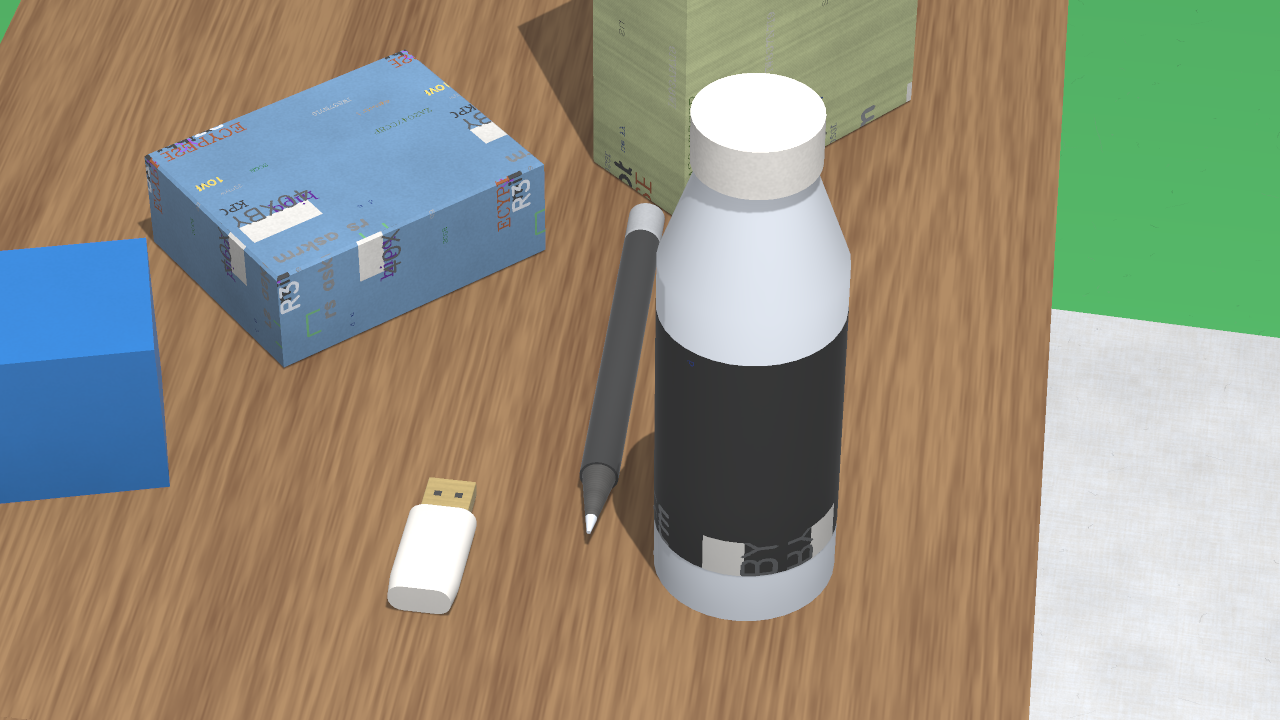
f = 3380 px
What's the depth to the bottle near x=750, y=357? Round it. Roughly 76 centimetres.
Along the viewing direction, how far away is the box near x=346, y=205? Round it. Approximately 89 centimetres.
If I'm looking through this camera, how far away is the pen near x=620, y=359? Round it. 88 centimetres from the camera.
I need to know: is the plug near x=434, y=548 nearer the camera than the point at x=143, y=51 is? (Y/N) Y.
